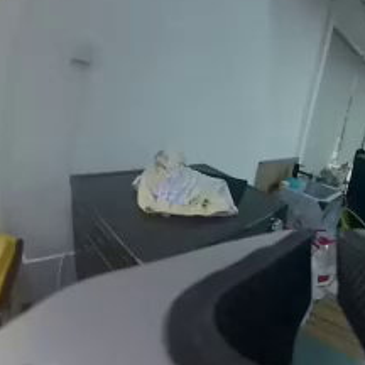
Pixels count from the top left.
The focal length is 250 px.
depth of the point at [277, 66]
Answer in millimeters. No need to be exact.
=> Roughly 1691 millimetres.
distance from camera to the point at [153, 139] (millimeters)? No need to be exact.
=> The depth is 1387 millimetres.
I'd like the distance from the camera to the machine at [144, 218]. Answer in millimeters. No need to be exact.
=> The machine at [144, 218] sits about 780 millimetres away.
depth of the point at [149, 167]
Answer in millimeters. No need to be exact.
=> The point at [149, 167] sits about 1012 millimetres away.
